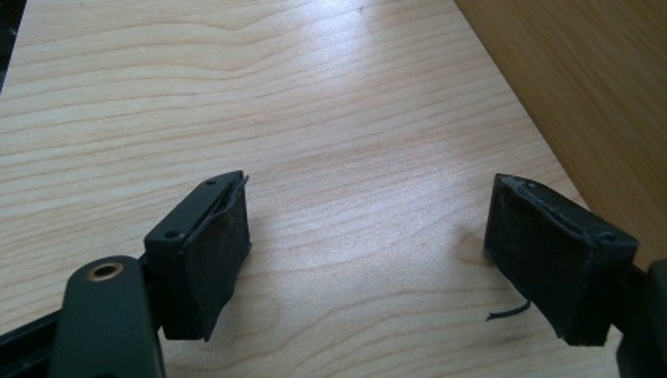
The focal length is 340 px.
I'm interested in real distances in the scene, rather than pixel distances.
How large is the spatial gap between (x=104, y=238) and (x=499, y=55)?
0.16m

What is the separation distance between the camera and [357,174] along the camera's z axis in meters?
0.12

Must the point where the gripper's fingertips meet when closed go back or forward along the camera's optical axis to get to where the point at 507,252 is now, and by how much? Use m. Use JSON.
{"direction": "back", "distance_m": 0.031}

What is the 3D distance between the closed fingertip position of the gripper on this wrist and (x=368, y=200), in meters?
0.004

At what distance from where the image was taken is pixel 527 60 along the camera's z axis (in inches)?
4.81

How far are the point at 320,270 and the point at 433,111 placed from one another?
0.240 feet

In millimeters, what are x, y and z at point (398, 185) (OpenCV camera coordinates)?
(22, -1, 115)

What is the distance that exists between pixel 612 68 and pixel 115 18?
0.19 m

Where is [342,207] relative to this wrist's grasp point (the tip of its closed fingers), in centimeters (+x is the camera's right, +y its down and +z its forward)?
(-0.7, -0.2, -0.3)

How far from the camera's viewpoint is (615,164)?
0.324 feet

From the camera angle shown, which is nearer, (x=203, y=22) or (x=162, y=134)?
(x=162, y=134)

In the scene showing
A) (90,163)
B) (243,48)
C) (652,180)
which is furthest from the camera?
(243,48)

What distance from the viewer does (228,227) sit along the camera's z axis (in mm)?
77

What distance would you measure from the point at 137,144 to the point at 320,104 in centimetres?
6.7

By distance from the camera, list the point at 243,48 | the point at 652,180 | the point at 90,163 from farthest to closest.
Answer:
the point at 243,48
the point at 90,163
the point at 652,180

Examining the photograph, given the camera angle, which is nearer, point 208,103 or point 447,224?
point 447,224

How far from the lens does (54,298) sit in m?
0.10

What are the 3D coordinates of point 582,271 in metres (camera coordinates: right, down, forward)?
(0.045, 0.015, 0.061)

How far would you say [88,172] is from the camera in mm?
116

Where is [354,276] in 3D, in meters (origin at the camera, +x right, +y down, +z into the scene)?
(0.006, 0.026, 0.101)

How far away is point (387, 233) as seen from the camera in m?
0.11

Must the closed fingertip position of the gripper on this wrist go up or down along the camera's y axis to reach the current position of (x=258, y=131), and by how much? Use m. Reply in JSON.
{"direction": "up", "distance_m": 0.028}

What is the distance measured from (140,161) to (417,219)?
0.10 metres

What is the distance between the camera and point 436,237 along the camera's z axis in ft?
0.35

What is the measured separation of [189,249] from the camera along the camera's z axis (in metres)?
0.06

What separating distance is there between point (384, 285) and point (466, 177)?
0.155 ft

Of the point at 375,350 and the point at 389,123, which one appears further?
the point at 389,123
